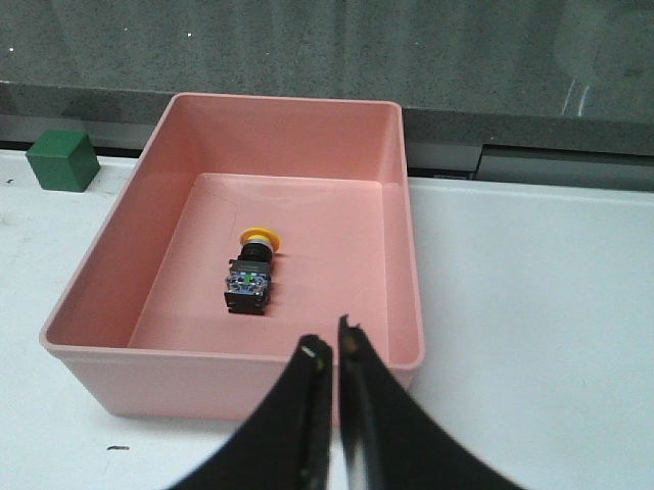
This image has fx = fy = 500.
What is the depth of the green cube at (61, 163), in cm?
55.9
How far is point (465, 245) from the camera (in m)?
0.52
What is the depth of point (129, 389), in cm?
34.4
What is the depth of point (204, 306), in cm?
45.1
